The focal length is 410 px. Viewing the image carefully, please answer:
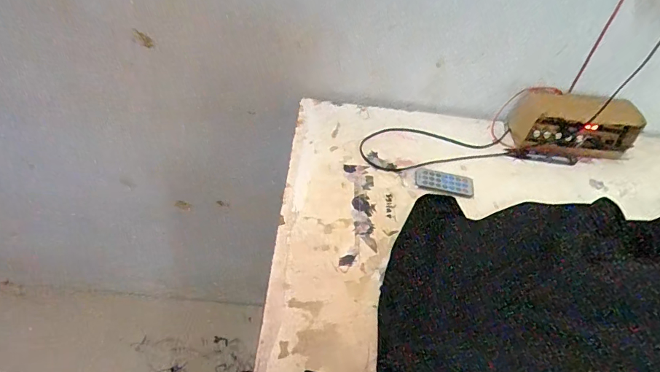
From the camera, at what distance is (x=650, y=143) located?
0.710 m

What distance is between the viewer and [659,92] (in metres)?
0.682

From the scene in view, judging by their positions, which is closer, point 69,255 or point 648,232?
point 648,232

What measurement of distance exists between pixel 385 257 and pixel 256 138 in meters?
0.474

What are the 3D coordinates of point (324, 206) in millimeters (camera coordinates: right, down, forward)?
(-7, 28, 556)

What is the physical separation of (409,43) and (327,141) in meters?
0.204

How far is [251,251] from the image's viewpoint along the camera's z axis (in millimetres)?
1133

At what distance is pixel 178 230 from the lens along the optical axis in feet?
3.575

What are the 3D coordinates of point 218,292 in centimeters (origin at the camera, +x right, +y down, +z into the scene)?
(-33.0, 31.3, 121.1)

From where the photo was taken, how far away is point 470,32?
25.32 inches

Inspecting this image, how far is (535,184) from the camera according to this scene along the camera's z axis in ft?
2.037

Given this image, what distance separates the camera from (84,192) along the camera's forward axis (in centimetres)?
96.6

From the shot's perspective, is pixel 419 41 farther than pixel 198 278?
No

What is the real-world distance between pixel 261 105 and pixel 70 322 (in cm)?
88.8

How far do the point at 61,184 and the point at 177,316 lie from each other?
48.9 centimetres

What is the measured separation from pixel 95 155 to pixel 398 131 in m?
0.660

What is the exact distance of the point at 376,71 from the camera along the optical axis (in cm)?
71.4

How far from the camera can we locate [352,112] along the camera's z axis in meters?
0.719

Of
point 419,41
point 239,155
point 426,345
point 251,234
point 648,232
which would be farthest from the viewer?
point 251,234

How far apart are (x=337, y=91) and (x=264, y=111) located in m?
0.159

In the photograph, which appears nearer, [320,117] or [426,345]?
[426,345]

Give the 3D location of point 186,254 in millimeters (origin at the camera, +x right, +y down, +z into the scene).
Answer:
(-397, 190, 1134)

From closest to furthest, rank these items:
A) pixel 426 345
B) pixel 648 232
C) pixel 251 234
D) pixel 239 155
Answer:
1. pixel 426 345
2. pixel 648 232
3. pixel 239 155
4. pixel 251 234
